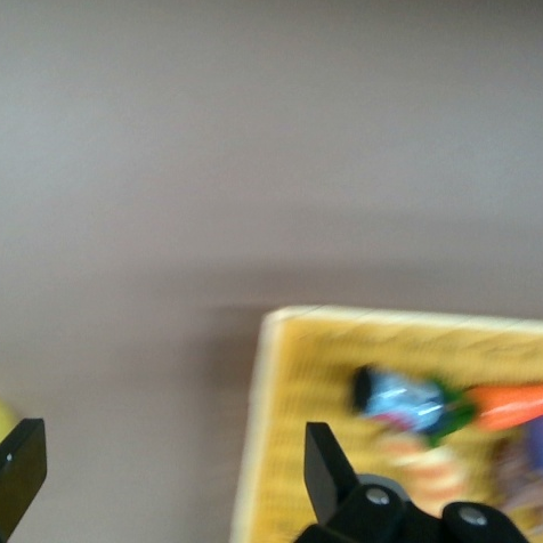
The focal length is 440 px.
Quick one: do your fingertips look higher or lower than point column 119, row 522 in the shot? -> higher
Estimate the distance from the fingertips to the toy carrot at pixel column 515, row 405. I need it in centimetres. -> 39.2
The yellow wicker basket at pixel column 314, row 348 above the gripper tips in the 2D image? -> yes
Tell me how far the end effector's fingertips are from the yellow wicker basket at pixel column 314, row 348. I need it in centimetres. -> 27.9
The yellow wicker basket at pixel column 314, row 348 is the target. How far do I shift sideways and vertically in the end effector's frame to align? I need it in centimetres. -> 11.3 right; 4.3 down
